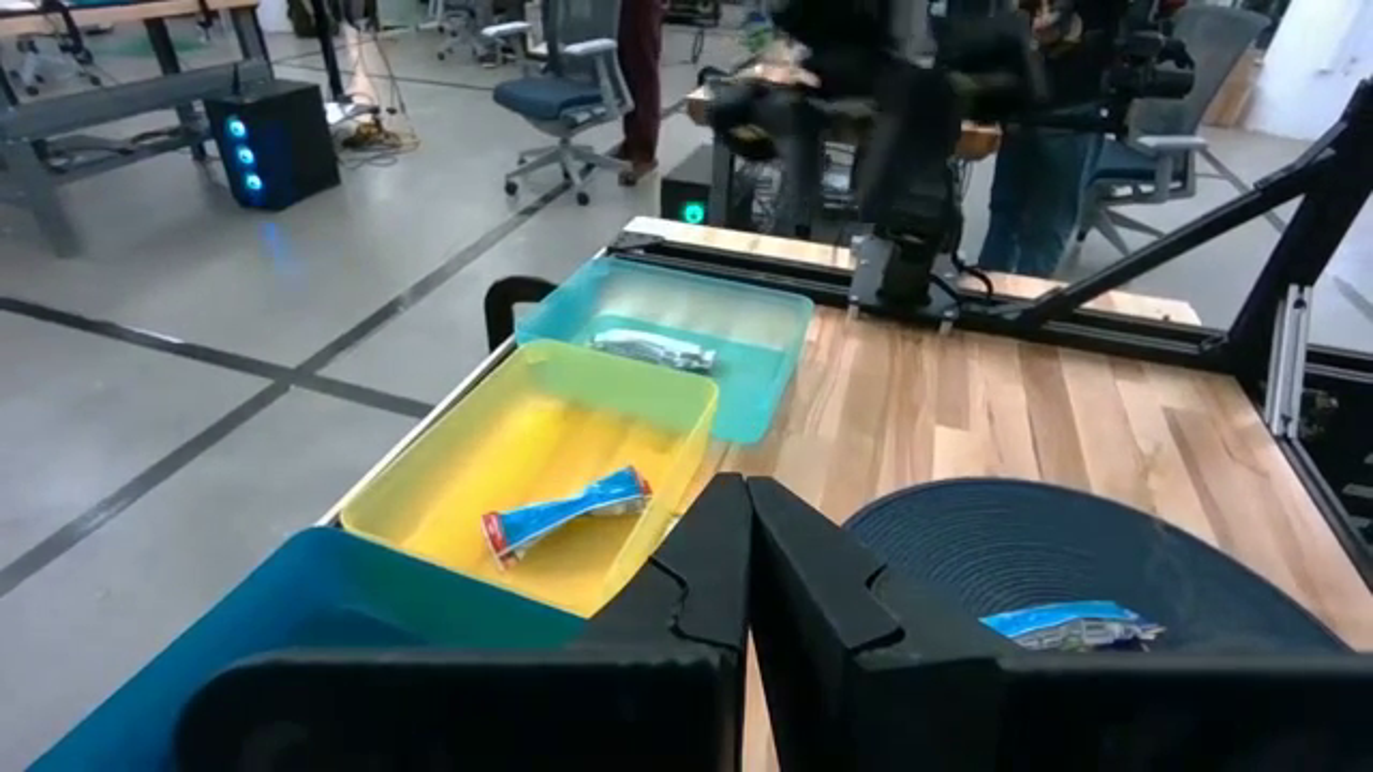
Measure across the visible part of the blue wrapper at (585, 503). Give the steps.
True size ≈ 12.5 cm
Endpoints: (488, 544), (643, 480)
Size in pixels = √((643 − 488)² + (544 − 480)²) = 168 px
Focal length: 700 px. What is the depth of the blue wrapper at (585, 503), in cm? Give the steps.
Depth = focal length × true size / size in pixels = 700 × 12.5 / 168 = 52.1 cm
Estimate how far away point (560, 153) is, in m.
3.361
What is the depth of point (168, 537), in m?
1.516
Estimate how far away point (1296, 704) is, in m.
0.035
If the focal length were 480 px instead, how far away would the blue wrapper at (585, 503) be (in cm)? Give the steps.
Depth = focal length × true size / size in pixels = 480 × 12.5 / 168 = 35.7 cm
